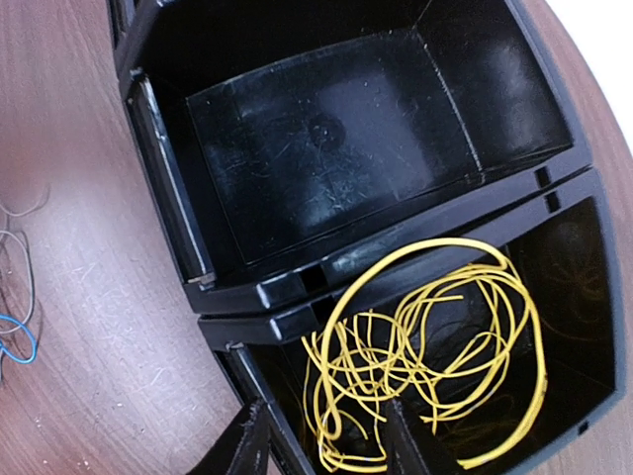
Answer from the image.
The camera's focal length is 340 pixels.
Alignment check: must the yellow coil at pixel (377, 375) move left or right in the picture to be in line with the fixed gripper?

left

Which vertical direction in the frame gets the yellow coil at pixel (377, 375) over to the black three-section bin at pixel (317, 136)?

up

